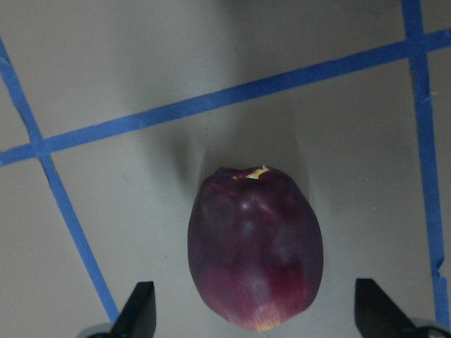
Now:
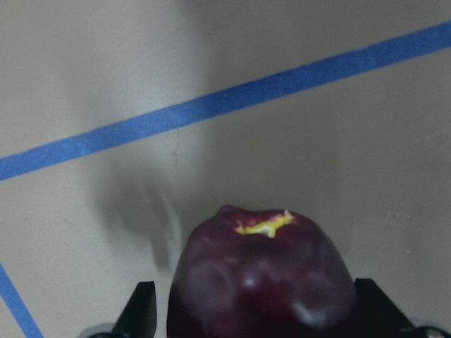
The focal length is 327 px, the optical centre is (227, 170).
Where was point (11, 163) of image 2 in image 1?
[89, 132]
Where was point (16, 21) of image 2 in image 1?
[102, 32]
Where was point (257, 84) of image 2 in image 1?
[267, 81]
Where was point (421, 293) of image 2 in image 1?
[384, 242]
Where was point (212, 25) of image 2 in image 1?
[237, 39]
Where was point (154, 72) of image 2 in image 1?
[195, 70]
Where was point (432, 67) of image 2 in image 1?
[390, 72]
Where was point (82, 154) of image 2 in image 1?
[140, 127]
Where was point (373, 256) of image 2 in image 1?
[348, 211]
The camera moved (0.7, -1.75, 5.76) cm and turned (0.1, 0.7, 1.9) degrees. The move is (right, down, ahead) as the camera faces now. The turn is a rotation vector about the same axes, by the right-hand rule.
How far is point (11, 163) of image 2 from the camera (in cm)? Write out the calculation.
Same point in image 1: (89, 132)
Lens distortion: small
Without the rotation = (89, 132) rotated by (-0.1, -0.7, -1.9) degrees = (83, 137)
Parallax in x = 83 - 11 = 72 px
Pixels from centre = 83 - 227 = -144 px
Depth = (focal length × move right - pixels from centre × move ahead) / parallax = (327 × 0.7 - (-144) × 5.76) / 72 = (228.9 - (-829.44)) / 72 = 1058.34 / 72 = 14.7 cm
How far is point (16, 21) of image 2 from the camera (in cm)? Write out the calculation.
Same point in image 1: (102, 32)
Lens distortion: small
Without the rotation = (102, 32) rotated by (-0.1, -0.7, -1.9) degrees = (93, 36)
Parallax in x = 93 - 16 = 77 px
Pixels from centre = 93 - 227 = -134 px
Depth = (focal length × move right - pixels from centre × move ahead) / parallax = (327 × 0.7 - (-134) × 5.76) / 77 = (228.9 - (-771.84)) / 77 = 1000.74 / 77 = 13.0 cm
